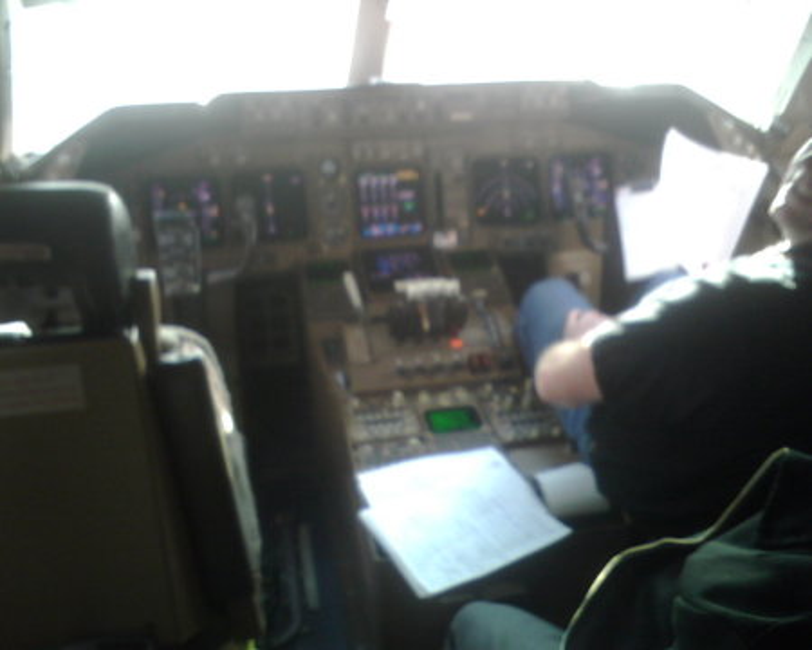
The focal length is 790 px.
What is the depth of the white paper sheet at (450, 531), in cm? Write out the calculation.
Edge pixels: (377, 543), (530, 483)
Actual span ≈ 29.7 cm
Span in the image = √((530 − 377)² + (543 − 483)²) = 164 px
Distance = focal length × actual span / span in the image = 790 × 29.7 / 164 = 143.1 cm
